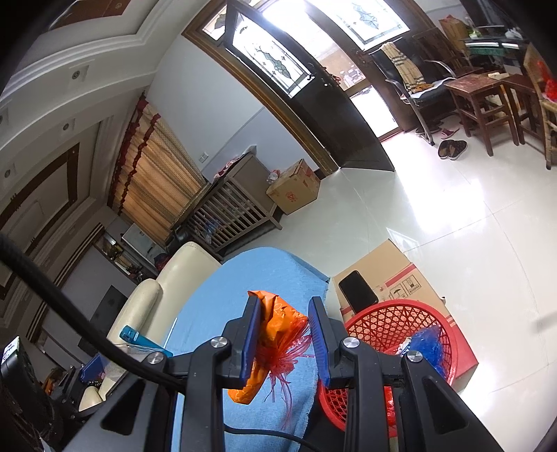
> Need depth of the cardboard box located at (x=386, y=278) from the camera. In m, please. Roughly is fine.
0.5 m
> Looking at this photo, is the surface at (x=289, y=133) farther from the camera than the black phone located at (x=357, y=292)? Yes or no?
yes
> the surface at (x=306, y=255) further than 1 m from cam
Yes or no?
yes
> I'm checking: the surface at (x=227, y=239) further than 6 m from the camera? Yes or no?
no
> Looking at this photo, what's the depth of the surface at (x=103, y=253), in m? Roughly is fine.
3.6 m
